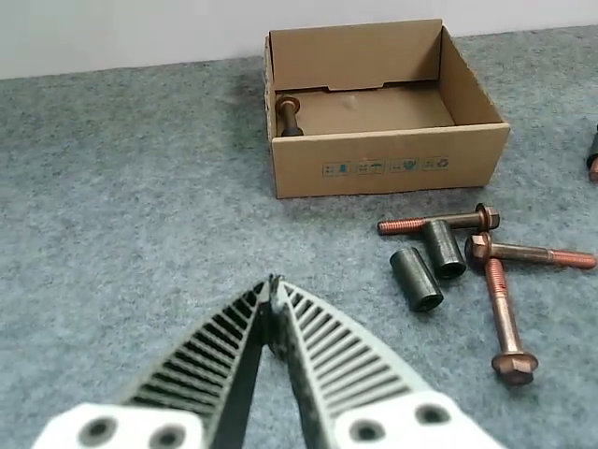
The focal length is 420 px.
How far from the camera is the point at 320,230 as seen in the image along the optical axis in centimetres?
28.0

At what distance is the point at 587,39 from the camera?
1.478ft

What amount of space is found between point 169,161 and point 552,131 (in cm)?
31.0

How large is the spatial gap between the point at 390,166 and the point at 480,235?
72 millimetres

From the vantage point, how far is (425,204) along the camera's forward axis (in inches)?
11.53

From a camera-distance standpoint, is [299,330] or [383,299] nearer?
[299,330]

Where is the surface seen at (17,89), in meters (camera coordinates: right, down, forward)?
(-0.272, -0.130, 0.407)

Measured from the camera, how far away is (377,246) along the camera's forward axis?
0.27m

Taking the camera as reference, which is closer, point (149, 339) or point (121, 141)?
point (149, 339)

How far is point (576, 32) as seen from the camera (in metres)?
0.46

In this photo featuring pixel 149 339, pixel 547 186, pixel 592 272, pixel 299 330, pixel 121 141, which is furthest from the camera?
pixel 121 141

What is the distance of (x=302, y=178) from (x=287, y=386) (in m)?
0.14

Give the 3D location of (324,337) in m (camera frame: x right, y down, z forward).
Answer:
(0.006, 0.027, 0.101)

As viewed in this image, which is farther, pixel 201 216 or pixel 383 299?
pixel 201 216

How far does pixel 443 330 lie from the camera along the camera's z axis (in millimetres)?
230

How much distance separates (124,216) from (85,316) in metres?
0.08

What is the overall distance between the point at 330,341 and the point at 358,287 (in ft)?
0.50

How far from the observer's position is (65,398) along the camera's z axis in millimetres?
210

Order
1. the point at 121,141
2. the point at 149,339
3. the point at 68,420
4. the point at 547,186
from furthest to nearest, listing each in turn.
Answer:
1. the point at 121,141
2. the point at 547,186
3. the point at 149,339
4. the point at 68,420

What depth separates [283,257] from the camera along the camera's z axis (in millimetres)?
265

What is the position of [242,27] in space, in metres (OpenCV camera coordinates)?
(-0.055, -0.195, 0.421)

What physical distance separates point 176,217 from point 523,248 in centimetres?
22.3

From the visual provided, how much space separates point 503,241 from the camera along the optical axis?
269 millimetres
